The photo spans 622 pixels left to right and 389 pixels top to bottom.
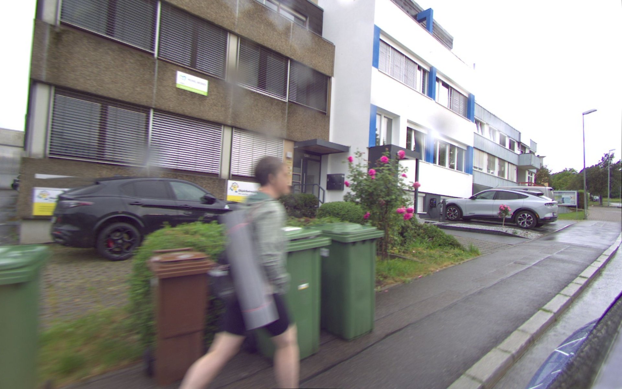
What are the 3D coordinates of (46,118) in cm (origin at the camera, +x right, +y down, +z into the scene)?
(-648, -173, 800)

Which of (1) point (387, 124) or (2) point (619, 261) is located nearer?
(2) point (619, 261)

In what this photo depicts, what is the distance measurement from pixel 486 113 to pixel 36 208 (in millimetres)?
33804

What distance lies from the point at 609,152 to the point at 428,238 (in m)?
61.5

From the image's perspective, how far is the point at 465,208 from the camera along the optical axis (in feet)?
48.9

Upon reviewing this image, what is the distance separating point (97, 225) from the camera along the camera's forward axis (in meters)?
6.29

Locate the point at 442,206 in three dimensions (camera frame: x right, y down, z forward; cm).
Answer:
(661, 75, 1568)

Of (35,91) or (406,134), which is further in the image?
(406,134)

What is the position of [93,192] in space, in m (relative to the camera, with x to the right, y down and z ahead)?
(-4.08, 0.02, 6.14)

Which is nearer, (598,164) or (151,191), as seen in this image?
(151,191)

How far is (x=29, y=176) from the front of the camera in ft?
25.1

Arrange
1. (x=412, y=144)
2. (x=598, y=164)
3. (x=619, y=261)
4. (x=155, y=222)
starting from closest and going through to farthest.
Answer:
1. (x=155, y=222)
2. (x=619, y=261)
3. (x=412, y=144)
4. (x=598, y=164)

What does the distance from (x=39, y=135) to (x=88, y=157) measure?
112 cm

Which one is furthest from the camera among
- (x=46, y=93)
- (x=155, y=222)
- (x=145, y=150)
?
(x=145, y=150)

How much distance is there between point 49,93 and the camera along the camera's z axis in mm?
8063

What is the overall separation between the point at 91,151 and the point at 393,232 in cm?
816

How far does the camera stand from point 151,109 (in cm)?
964

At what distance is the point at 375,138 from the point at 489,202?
19.3ft

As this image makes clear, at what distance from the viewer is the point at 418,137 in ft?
55.8

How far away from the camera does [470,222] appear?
45.6 feet

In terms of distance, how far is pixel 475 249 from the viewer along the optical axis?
758 cm

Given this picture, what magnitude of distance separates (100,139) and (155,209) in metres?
3.59

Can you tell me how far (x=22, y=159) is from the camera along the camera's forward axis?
7568 mm
